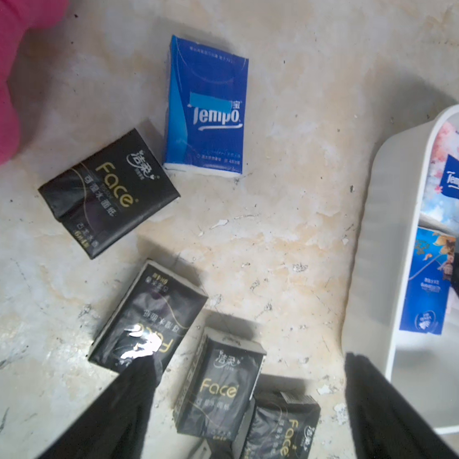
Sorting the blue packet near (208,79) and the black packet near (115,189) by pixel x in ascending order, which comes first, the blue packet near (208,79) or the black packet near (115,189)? The black packet.
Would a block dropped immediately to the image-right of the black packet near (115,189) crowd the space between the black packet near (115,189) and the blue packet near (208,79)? Yes.
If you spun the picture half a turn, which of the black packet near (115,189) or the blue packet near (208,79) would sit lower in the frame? The blue packet.
